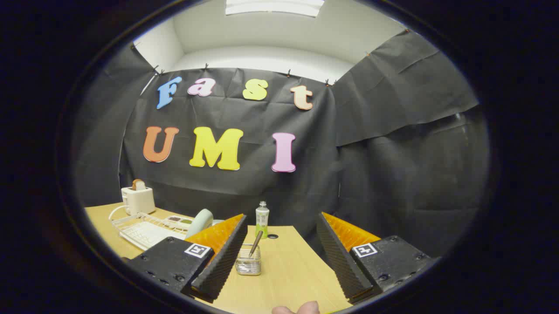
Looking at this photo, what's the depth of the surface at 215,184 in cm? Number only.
80.9
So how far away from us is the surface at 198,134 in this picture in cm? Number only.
81.6
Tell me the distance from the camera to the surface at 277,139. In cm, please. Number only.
94.8
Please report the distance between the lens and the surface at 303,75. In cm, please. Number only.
110.6
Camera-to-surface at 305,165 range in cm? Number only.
98.0
